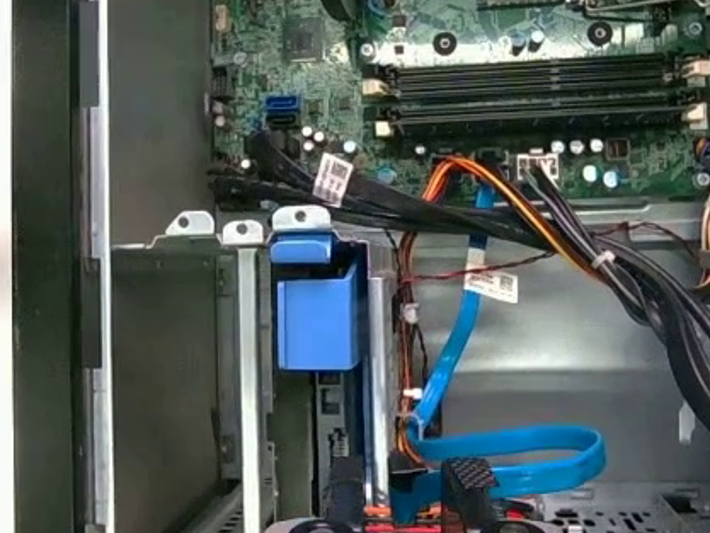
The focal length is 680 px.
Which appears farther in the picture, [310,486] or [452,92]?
[452,92]

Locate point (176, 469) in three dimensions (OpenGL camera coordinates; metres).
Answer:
(-0.075, -0.085, -0.290)

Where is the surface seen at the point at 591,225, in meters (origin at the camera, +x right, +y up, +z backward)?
(0.115, 0.020, -0.325)

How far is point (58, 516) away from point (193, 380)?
12.7cm

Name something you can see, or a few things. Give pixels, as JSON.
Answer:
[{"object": "blue data cable", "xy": [513, 441]}]

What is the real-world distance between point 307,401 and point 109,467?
2.34 inches

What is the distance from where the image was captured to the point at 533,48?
12.80 inches

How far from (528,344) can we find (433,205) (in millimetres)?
115

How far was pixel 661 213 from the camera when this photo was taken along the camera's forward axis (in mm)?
324

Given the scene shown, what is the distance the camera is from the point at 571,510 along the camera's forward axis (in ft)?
1.09

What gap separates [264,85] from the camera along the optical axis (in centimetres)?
34.3

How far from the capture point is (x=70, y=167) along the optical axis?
192 millimetres

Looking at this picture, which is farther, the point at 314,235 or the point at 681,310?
the point at 681,310

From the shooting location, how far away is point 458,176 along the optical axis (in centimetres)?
32.5

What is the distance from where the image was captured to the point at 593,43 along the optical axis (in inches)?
12.63

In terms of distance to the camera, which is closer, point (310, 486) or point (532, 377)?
point (310, 486)

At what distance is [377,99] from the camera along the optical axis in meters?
0.33

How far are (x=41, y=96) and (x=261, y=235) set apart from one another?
0.246 feet
